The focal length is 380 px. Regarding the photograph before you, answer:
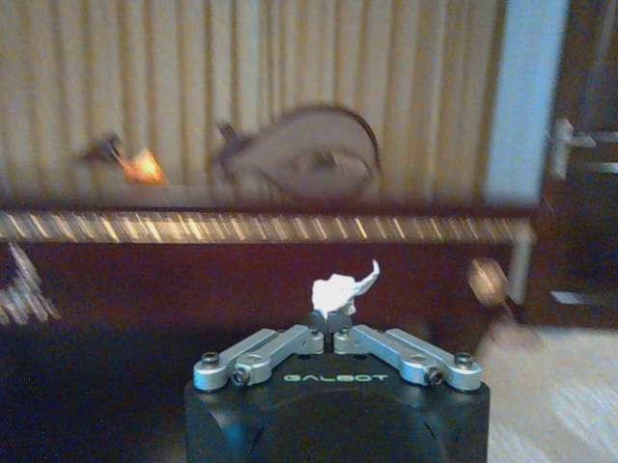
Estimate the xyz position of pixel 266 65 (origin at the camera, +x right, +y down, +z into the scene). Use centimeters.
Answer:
(-22.8, -97.4, 216.3)

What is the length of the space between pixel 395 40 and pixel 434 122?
529 mm

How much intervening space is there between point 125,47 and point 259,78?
749 millimetres

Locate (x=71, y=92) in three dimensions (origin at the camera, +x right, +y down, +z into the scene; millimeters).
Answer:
(-1309, -798, 2094)

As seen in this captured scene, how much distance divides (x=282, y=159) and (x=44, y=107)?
1.455 metres

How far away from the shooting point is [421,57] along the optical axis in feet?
7.275

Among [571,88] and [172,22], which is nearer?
[571,88]

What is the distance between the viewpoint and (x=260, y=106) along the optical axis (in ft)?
7.246

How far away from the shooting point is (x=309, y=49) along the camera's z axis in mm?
2167

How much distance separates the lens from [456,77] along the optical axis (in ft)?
7.366

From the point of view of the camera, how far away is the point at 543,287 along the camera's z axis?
173.1 centimetres

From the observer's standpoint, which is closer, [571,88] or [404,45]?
[571,88]

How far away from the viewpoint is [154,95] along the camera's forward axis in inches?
84.36

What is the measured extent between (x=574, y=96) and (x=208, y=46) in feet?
5.923

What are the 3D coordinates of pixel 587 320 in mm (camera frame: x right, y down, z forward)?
(1298, 399, 1726)

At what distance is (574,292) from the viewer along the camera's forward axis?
5.619 feet

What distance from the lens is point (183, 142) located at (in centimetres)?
222.5

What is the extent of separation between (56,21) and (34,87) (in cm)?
37.2

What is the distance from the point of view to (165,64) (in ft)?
6.926

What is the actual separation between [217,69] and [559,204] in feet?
6.105
